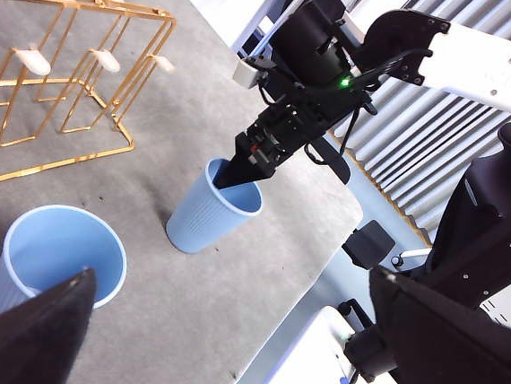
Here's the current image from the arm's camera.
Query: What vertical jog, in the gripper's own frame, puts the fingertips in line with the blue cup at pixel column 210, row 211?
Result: 9.9cm down.
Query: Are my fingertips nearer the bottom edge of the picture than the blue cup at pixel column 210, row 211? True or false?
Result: True.
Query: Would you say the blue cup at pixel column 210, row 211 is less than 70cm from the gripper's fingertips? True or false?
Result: True.
